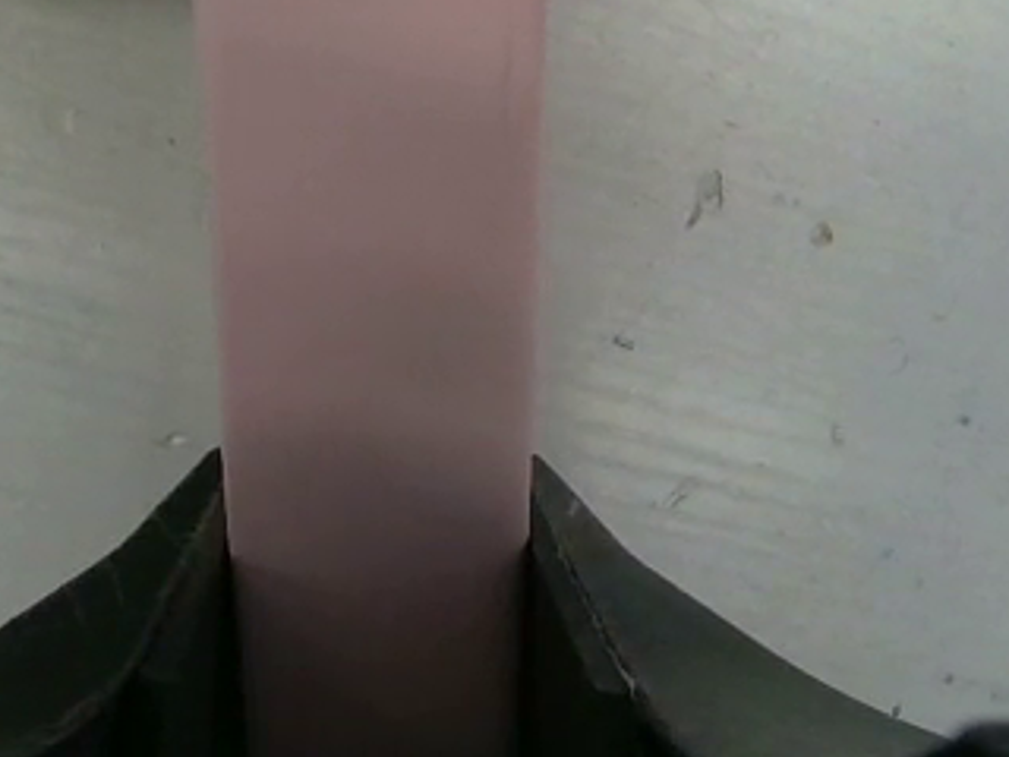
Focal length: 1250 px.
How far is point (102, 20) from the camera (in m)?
0.141
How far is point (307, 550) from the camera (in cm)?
10.9
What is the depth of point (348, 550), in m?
0.109
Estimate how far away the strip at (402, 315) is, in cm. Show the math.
Real size ≈ 2.6 cm
Opposite edges: (222, 315), (534, 315)
Size in the image = 534 − 222 = 312 px
Depth = focal length × real size / size in the image = 1250 × 2.6 / 312 = 10.4 cm
